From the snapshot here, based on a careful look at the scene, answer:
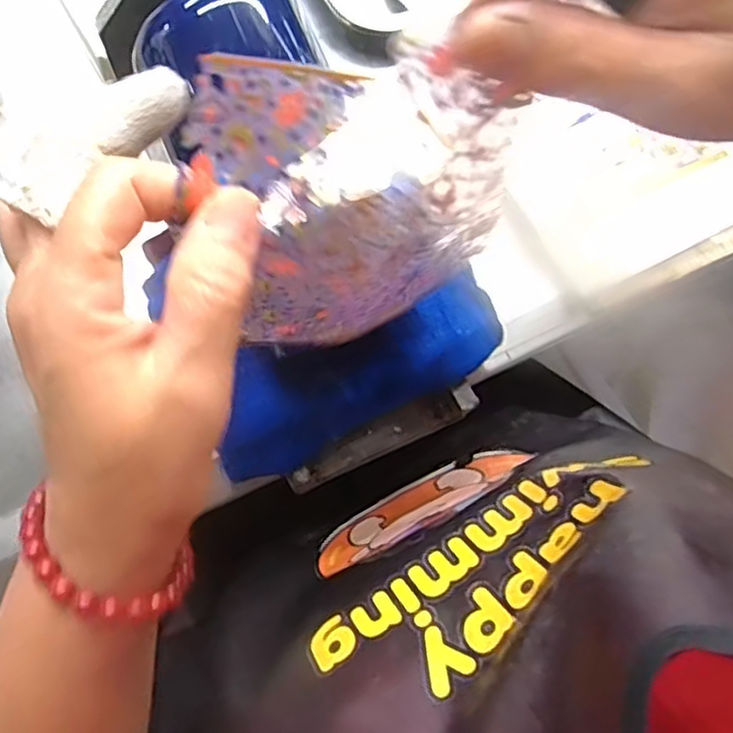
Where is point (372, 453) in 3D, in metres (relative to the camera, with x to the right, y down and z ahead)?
(-0.001, 0.044, 0.370)

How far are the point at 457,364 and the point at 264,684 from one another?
0.169 metres

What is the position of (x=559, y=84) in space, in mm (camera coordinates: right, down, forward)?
(48, -73, 173)

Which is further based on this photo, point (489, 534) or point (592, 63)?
point (489, 534)

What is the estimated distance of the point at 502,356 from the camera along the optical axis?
0.399m

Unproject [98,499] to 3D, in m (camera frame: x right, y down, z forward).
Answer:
(-0.074, 0.036, 0.177)

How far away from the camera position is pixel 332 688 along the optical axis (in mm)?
251

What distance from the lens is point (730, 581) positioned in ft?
0.645

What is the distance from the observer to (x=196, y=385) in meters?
0.168

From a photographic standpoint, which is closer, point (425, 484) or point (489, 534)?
point (489, 534)

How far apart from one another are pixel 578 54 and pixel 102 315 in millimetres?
137

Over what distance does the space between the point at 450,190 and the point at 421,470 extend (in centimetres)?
22.5

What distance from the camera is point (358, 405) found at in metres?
0.344

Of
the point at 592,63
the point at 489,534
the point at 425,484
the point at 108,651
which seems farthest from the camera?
the point at 425,484

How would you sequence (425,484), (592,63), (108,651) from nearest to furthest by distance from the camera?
(592,63) < (108,651) < (425,484)

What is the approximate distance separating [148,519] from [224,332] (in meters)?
0.056

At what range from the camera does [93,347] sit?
16.1cm

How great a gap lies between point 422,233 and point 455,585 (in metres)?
0.133

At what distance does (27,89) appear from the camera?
37.7 centimetres

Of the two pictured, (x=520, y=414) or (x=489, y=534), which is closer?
(x=489, y=534)

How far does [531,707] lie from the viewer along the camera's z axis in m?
0.208

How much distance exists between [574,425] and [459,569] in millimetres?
144

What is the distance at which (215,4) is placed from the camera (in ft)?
0.868
